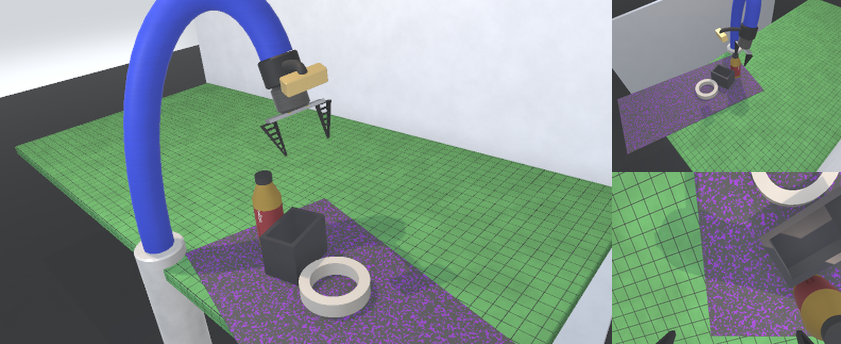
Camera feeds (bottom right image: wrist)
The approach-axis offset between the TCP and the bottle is 4.0 cm.
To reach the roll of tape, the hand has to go right.
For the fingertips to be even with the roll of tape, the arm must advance 17.2 cm.
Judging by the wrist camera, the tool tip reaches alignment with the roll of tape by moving up.
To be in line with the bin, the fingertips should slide 10.4 cm right.
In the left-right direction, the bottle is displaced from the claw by 7.8 cm right.
